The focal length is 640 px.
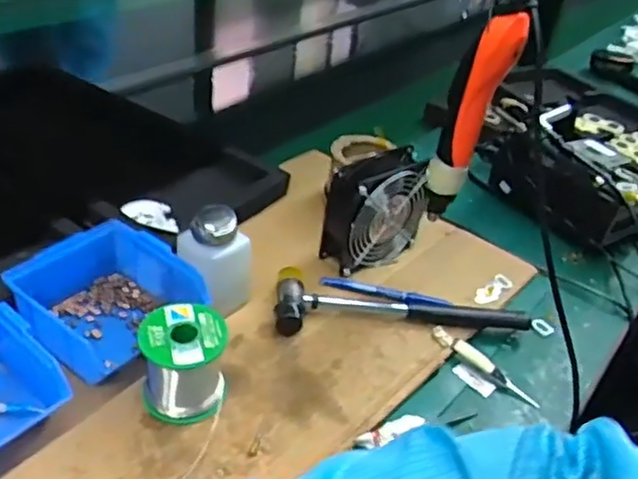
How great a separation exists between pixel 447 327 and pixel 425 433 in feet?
1.036

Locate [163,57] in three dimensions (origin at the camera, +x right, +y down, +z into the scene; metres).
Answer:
(-0.409, -0.480, 1.680)

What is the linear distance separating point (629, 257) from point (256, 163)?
0.454m

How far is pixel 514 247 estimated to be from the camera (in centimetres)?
76.0

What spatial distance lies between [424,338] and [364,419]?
4.67 inches

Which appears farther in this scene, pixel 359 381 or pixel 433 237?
pixel 433 237

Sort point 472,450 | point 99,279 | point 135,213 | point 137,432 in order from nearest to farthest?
point 472,450, point 137,432, point 99,279, point 135,213

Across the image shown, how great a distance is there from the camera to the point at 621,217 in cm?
71.1

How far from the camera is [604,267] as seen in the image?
735 mm

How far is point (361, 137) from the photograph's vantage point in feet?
2.522

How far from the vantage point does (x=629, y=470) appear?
0.273 metres

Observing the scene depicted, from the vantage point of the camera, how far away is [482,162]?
838 mm

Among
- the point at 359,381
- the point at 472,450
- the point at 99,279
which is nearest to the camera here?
the point at 472,450

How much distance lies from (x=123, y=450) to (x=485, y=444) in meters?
0.301

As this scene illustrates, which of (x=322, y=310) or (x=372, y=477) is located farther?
(x=322, y=310)

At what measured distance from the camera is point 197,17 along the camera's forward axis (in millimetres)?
1541

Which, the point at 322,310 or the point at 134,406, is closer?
the point at 134,406

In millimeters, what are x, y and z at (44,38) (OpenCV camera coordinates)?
(-738, -540, 1716)

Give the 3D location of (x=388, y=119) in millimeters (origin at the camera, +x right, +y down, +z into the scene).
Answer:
(119, -206, 1097)

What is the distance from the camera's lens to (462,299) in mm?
683

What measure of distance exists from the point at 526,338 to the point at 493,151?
0.277 meters

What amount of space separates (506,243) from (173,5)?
1.203 metres

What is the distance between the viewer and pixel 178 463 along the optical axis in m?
0.484
